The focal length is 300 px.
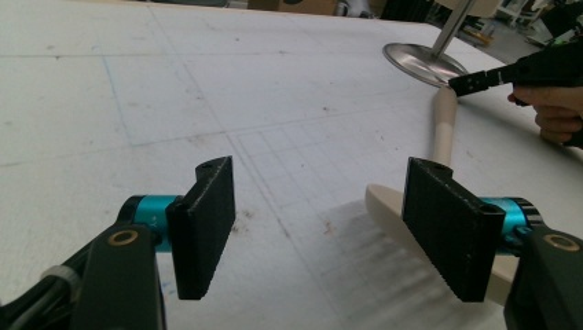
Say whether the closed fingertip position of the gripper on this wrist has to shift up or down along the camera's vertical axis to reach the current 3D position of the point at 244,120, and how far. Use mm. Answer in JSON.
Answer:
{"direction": "up", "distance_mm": 42}

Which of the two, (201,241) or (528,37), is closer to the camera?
(201,241)

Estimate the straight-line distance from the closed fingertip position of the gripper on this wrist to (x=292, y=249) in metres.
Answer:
0.067

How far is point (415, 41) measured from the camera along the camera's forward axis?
1.826ft

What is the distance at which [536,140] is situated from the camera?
358 mm

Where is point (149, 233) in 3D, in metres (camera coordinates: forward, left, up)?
(0.062, 0.030, -0.015)

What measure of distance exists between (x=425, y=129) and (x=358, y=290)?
21.0 centimetres

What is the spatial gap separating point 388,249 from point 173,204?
0.147m

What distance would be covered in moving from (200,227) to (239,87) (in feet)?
0.751

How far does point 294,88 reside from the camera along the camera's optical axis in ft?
0.995

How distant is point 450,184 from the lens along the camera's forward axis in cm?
8.4

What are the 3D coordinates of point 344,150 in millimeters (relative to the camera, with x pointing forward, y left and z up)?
(245, -44, 11)

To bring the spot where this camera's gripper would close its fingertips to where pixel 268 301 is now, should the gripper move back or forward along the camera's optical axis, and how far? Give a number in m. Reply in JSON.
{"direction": "forward", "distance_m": 0.028}

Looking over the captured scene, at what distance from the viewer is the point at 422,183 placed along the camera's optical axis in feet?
0.315

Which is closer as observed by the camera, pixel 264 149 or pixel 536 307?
pixel 536 307

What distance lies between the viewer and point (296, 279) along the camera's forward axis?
0.152 meters

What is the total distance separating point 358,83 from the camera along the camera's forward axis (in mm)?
350

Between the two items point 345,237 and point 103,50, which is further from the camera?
point 103,50

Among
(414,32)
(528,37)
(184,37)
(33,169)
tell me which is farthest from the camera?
(528,37)

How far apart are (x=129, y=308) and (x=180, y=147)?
0.170 m

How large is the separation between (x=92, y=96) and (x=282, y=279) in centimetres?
19.2

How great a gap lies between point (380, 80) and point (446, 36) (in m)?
0.146

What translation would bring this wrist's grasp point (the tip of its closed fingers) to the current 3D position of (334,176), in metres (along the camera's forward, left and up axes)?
(0.106, -0.022, -0.003)

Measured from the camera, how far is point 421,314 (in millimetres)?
154

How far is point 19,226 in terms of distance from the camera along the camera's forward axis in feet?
0.454

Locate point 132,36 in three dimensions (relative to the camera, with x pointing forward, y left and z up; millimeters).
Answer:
(304, 162, 131)

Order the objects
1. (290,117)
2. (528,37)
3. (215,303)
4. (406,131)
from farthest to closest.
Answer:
(528,37), (406,131), (290,117), (215,303)
